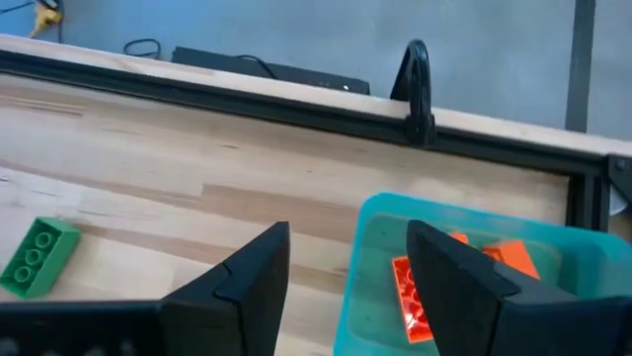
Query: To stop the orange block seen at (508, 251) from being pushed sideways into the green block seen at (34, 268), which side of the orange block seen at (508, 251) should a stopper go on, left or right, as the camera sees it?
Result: Left.
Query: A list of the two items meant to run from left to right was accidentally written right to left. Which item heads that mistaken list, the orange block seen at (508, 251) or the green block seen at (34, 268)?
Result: The orange block.
